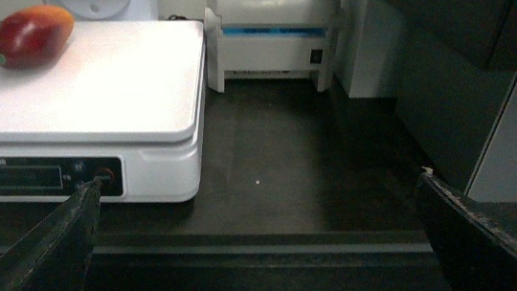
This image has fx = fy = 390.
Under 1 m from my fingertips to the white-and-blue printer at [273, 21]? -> Yes
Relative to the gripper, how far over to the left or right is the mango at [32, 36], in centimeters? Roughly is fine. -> 20 cm left
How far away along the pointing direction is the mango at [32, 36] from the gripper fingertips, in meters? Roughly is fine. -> 0.29 m
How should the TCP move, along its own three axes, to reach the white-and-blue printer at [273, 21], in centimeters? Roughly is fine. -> 6 cm right / 9 cm down / 41 cm forward
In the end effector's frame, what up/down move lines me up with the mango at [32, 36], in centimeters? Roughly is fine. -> 6 cm down
